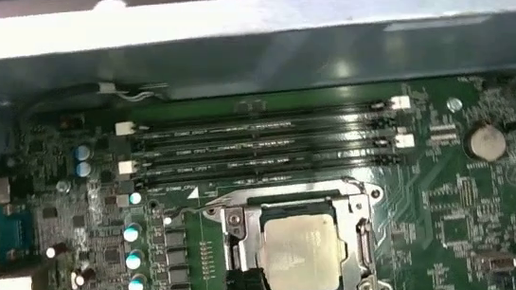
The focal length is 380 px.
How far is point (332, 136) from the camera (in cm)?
21.3
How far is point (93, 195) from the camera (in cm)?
21.1
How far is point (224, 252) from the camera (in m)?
0.211
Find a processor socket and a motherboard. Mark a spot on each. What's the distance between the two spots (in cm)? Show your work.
Processor socket: at (305, 232), depth ≈ 20.5 cm
Motherboard: at (129, 192), depth ≈ 20.4 cm
Difference in the image plane ≈ 9.8 cm
Depth difference = 20.5 - 20.4 = 0.1 cm
Straight-line distance = √(difference in the image plane² + depth difference²) = √(9.8² + 0.1²) = 9.8 cm
